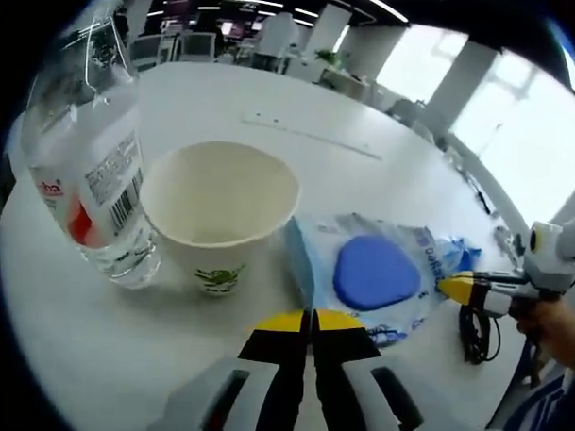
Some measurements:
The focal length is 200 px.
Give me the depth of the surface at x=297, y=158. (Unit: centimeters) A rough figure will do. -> 27 cm
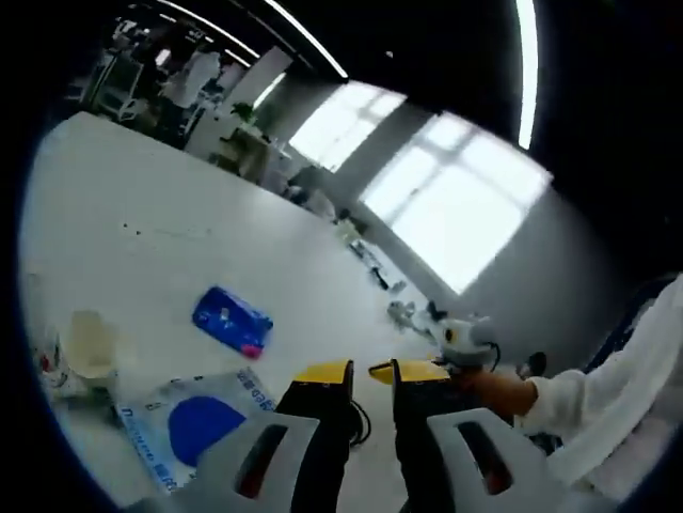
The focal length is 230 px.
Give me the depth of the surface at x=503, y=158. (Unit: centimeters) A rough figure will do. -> 209 cm
